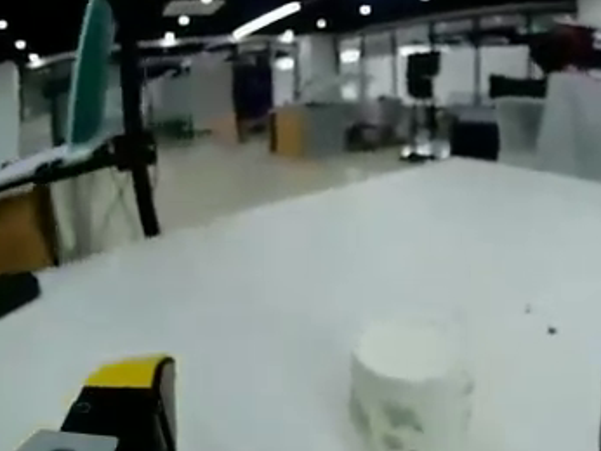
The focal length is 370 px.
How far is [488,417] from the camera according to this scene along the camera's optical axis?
18.1 centimetres

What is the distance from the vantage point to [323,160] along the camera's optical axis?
16.284 feet

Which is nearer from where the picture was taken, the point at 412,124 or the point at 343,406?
the point at 343,406

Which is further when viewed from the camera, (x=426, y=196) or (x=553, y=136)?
(x=553, y=136)

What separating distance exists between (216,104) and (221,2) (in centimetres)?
168.6

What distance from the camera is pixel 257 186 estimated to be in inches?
161.49

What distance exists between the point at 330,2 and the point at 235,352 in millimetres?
6117

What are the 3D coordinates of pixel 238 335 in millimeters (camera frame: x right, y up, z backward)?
(-55, -94, -303)

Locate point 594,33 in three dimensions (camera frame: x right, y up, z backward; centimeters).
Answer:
(200.9, 137.9, -170.4)

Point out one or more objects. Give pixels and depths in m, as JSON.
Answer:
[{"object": "upright paper cup", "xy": [410, 401], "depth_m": 0.130}]

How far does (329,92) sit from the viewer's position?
5.49 metres

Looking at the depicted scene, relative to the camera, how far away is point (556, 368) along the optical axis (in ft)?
0.66

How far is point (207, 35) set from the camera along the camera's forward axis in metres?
5.46

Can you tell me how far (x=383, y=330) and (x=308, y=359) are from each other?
125 mm

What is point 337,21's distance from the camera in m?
5.30

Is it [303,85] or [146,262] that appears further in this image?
[303,85]

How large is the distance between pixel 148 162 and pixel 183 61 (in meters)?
5.79

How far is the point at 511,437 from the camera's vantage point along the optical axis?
16.1cm
